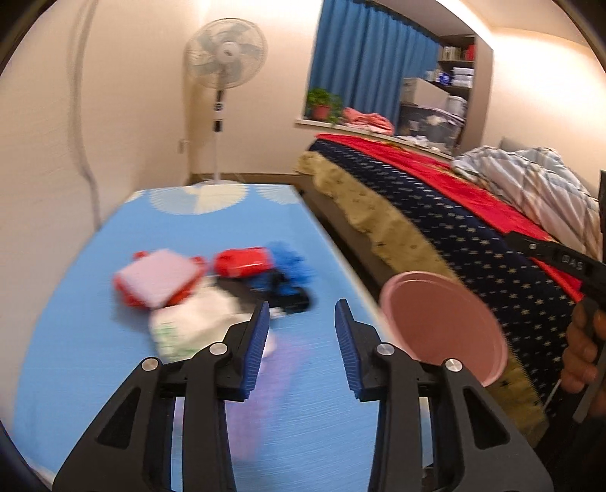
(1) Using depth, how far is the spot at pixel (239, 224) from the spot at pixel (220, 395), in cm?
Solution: about 41.1 centimetres
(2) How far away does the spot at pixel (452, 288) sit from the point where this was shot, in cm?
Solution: about 39.2 centimetres
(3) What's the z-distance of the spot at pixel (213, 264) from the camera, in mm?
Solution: about 317 millimetres
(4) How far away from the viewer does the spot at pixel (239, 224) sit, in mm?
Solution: about 447 millimetres
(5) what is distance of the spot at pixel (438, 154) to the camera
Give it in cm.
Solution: about 194.3 centimetres
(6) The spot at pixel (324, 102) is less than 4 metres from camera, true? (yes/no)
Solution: yes
